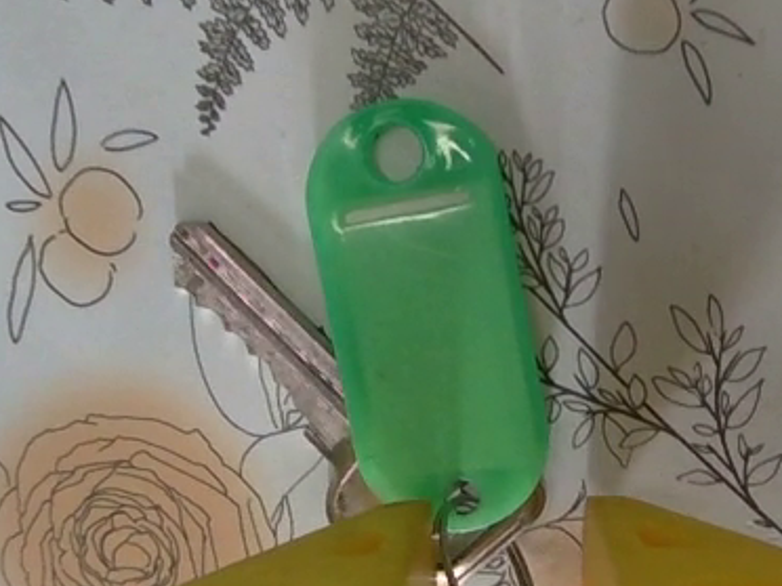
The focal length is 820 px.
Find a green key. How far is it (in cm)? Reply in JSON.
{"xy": [427, 301], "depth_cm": 8.9}
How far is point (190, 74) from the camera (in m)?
0.09
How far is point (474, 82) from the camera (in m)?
0.09
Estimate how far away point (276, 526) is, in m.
0.10
